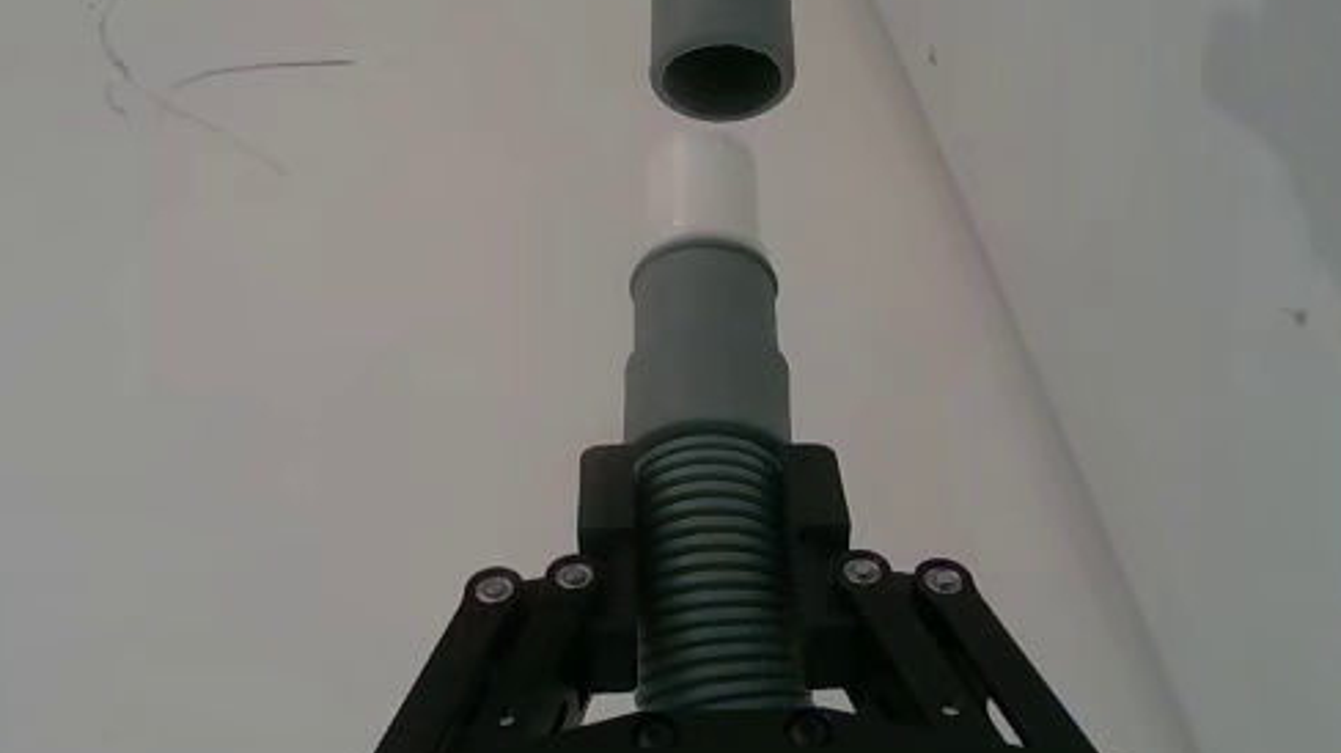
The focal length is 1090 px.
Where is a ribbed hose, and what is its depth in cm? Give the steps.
Pixel: (718, 652)
Opposite edges: (647, 571), (781, 571)
Span in pixels = 781 − 647 = 134 px
Real span ≈ 1.9 cm
Depth = focal length × real span / span in pixels = 1090 × 1.9 / 134 = 15.5 cm
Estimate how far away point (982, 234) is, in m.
0.458
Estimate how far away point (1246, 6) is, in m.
0.298
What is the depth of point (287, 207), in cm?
52.4
